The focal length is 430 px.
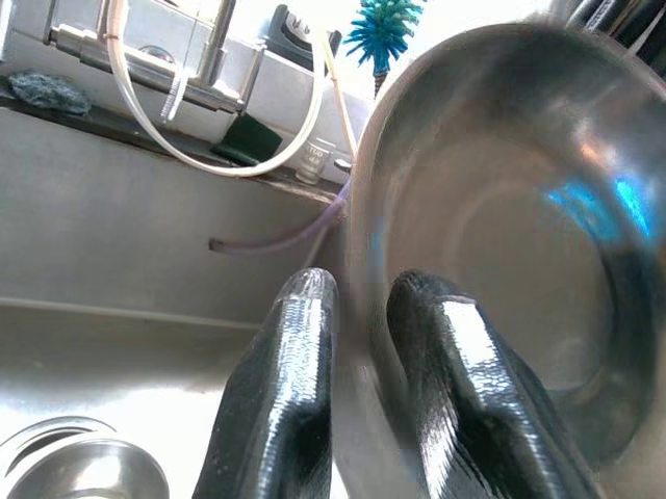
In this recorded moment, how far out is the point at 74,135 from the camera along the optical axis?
1.353 ft

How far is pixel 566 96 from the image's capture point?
18.2 centimetres

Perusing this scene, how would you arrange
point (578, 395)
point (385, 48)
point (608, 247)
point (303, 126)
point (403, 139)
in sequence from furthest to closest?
point (303, 126)
point (385, 48)
point (608, 247)
point (578, 395)
point (403, 139)

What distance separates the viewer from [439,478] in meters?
0.067

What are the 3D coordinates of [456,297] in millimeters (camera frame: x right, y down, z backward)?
(22, 9, -76)

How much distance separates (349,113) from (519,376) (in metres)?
0.541

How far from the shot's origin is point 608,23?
0.382 metres

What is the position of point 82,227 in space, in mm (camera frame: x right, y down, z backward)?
(-284, -26, -460)

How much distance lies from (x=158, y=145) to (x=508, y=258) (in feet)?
1.306

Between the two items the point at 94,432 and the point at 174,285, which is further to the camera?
the point at 174,285

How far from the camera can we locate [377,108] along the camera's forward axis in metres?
0.115

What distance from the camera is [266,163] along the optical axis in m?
0.507

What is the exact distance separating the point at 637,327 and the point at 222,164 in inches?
16.57

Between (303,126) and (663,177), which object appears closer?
(663,177)

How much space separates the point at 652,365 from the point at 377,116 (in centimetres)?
15.9

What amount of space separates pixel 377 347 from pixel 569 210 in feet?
0.471

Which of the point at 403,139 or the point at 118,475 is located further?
the point at 118,475

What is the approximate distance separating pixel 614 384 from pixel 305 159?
1.465ft

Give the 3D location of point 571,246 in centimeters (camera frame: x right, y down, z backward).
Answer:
(10.6, -0.2, -18.5)

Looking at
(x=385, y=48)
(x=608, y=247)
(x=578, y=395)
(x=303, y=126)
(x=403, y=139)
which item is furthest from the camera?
(x=303, y=126)

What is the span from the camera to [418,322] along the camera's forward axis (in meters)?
0.078

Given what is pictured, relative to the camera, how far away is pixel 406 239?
0.140m

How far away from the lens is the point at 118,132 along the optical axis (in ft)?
1.396
